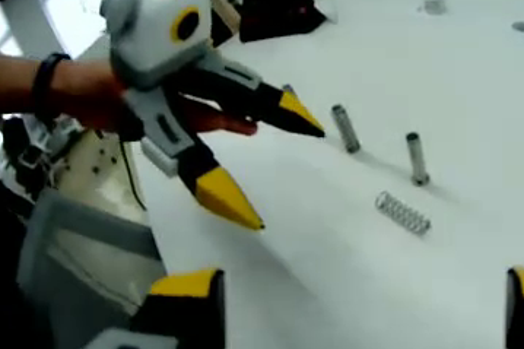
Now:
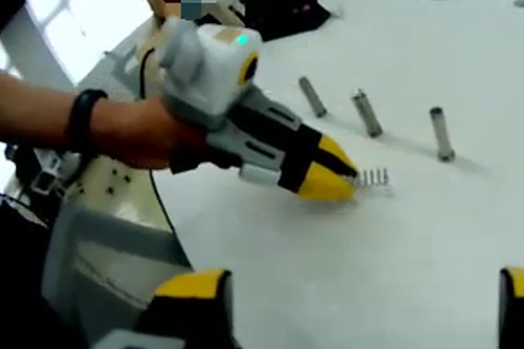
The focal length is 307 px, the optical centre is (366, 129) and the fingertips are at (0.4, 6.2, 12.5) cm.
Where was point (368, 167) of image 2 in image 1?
[344, 181]
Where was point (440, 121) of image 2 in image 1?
[416, 146]
